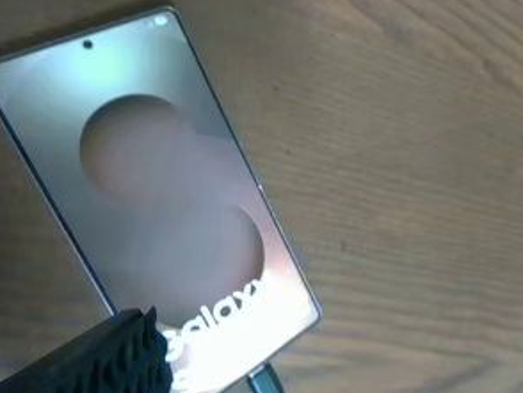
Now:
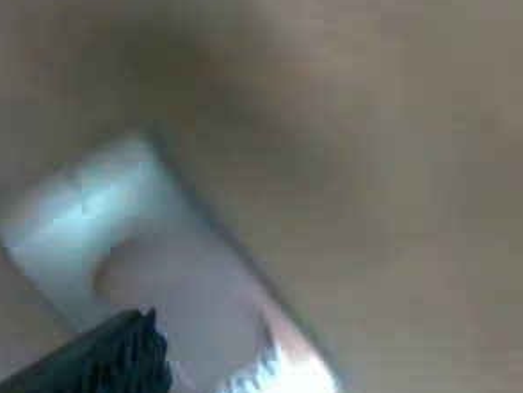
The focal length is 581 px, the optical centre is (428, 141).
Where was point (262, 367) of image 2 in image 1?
[242, 275]
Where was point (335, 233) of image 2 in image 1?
[336, 153]
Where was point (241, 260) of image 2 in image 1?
[239, 157]
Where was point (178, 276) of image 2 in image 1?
[175, 160]
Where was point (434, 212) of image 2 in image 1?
[431, 156]
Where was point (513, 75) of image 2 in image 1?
out of view
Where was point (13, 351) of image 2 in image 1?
out of view
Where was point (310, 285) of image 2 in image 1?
[302, 200]
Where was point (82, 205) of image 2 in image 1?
[84, 53]
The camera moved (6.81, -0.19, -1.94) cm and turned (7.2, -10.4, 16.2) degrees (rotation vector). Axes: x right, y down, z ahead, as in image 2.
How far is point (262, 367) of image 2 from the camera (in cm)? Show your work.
Match in image 1: (242, 275)
Lens distortion: small
Corrected for the turn = (242, 275) rotated by (-7.2, 10.4, -16.2) degrees = (401, 381)
Disparity in x = 401 - 262 = 139 px
Pixels from centre = 401 - 428 = -27 px
Depth = (focal length * move right - pixels from centre * move ahead) / disparity = (581 * 6.81 - (-27) * (-1.94)) / 139 = (3956.61 - 52.38) / 139 = 3904.23 / 139 = 28.1 cm
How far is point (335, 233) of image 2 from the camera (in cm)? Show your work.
Match in image 1: (336, 153)
Lens distortion: small
Corrected for the turn = (336, 153) rotated by (-7.2, 10.4, -16.2) degrees = (458, 236)
Disparity in x = 458 - 335 = 123 px
Pixels from centre = 458 - 428 = 30 px
Depth = (focal length * move right - pixels from centre * move ahead) / disparity = (581 * 6.81 - 30 * (-1.94)) / 123 = (3956.61 - (-58.2)) / 123 = 4014.81 / 123 = 32.6 cm
